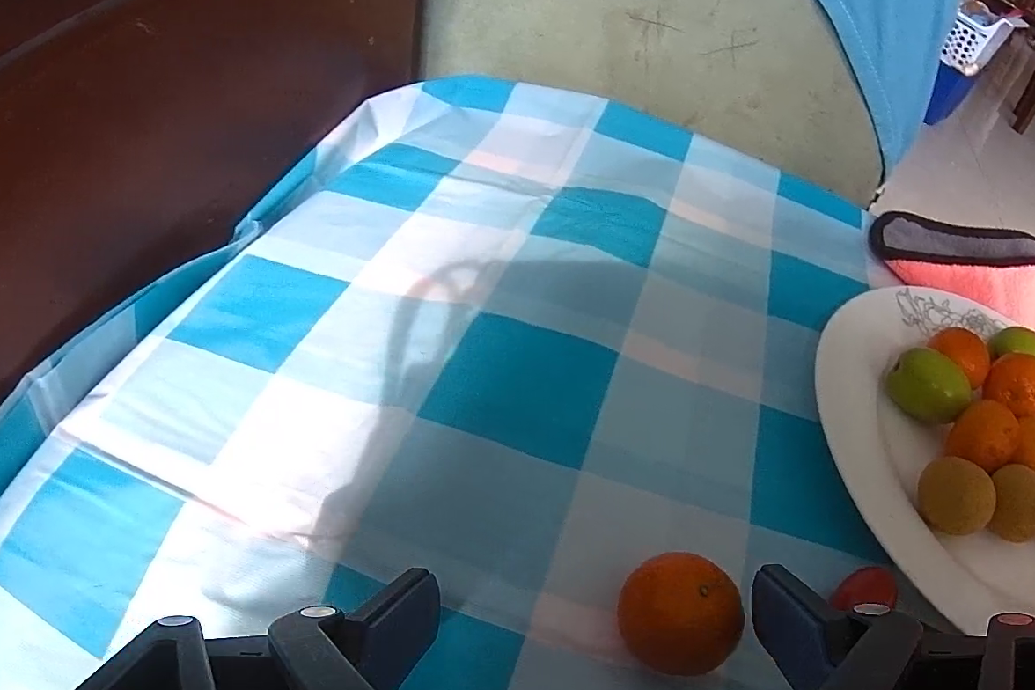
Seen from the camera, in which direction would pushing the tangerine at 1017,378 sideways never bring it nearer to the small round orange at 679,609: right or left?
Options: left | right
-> right
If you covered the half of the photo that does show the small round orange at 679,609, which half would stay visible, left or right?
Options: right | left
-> left
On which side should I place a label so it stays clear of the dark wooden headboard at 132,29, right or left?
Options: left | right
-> right
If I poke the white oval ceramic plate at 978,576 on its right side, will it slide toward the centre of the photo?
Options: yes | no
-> yes
